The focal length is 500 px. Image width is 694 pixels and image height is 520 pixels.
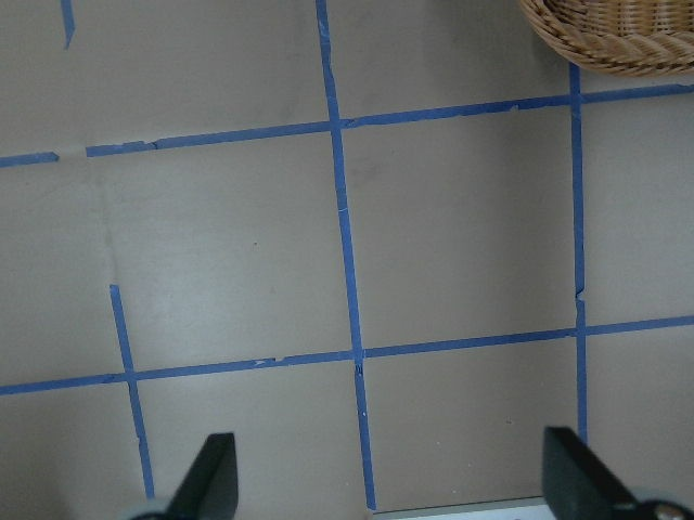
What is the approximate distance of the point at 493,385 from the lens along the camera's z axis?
0.546 metres

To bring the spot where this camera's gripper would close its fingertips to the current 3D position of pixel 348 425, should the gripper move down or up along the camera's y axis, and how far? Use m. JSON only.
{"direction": "down", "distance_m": 0.124}

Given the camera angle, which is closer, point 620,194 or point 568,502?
point 568,502

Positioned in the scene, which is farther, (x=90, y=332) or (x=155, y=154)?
(x=90, y=332)

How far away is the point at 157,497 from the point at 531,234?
0.504 m

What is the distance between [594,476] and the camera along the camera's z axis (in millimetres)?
116

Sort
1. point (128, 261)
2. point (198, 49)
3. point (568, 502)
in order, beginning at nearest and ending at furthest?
1. point (568, 502)
2. point (198, 49)
3. point (128, 261)

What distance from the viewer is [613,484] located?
0.369 feet

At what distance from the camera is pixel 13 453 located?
561 mm

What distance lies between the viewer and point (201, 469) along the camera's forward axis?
0.406 feet

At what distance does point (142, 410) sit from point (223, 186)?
262 mm

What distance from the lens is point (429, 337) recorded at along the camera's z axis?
53.6 cm

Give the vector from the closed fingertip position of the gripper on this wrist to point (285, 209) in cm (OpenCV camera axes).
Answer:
(-7.6, -10.9, 35.2)

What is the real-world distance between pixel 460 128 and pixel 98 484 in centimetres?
55.5

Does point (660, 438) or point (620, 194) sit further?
point (660, 438)

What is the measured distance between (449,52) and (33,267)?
47.5 cm

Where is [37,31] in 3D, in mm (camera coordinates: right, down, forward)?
(-301, -220, 483)

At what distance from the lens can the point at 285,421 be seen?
55.4 centimetres

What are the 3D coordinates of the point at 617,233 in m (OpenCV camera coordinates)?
(0.275, -0.027, 0.517)

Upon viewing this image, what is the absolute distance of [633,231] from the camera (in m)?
0.516

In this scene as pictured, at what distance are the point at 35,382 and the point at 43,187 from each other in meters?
0.213

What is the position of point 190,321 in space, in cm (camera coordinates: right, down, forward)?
(-16.8, 6.5, 53.3)

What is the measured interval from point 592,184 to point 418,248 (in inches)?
7.34

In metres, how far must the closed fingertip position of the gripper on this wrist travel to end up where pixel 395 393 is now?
0.399

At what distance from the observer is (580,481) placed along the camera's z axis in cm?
12.1

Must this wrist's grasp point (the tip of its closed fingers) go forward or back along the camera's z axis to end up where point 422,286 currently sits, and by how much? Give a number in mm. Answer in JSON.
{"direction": "forward", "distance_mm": 367}

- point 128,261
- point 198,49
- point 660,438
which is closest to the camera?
point 198,49
